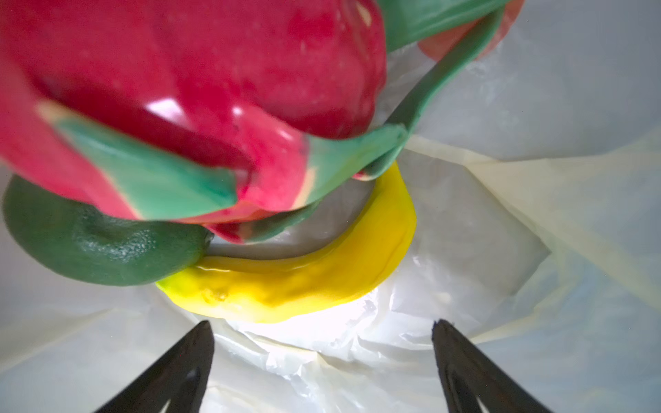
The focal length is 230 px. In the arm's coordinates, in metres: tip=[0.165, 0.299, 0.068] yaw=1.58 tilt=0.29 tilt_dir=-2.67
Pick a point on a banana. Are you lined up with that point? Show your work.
Banana: pixel (232, 288)
Spot straight below the gripper: (327, 291)
Offset right in the image: about -0.053 m
Offset up in the image: about -0.003 m
Image right, in the arm's axes = (cos(yaw), sin(yaw)) = (cos(1.58), sin(1.58)) = (-0.009, 1.000)
Image up, in the arm's axes = (-sin(yaw), cos(yaw)) = (-1.000, -0.009)
Move = offset right * image right + offset up * image up = -0.053 * (-0.009, 1.000) + (-0.003) * (-1.000, -0.009) = (0.003, -0.053) m
Goal = tip + move = (0.165, 0.299) + (0.003, -0.053) = (0.168, 0.246) m
Length of the move = sqrt(0.003^2 + (-0.053)^2) = 0.053 m
Lined up (within 0.02 m)? 0.053 >= 0.02, so no
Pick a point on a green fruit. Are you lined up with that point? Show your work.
Green fruit: pixel (97, 248)
Spot straight below the gripper: (327, 291)
Offset right in the image: about -0.094 m
Offset up in the image: about 0.030 m
Image right, in the arm's axes = (cos(yaw), sin(yaw)) = (cos(1.58), sin(1.58)) = (-0.009, 1.000)
Image up, in the arm's axes = (-sin(yaw), cos(yaw)) = (-1.000, -0.009)
Move = offset right * image right + offset up * image up = -0.094 * (-0.009, 1.000) + 0.030 * (-1.000, -0.009) = (-0.029, -0.094) m
Goal = tip + move = (0.165, 0.299) + (-0.029, -0.094) = (0.136, 0.205) m
Length of the move = sqrt((-0.029)^2 + (-0.094)^2) = 0.098 m
Lined up (within 0.02 m)? 0.098 >= 0.02, so no
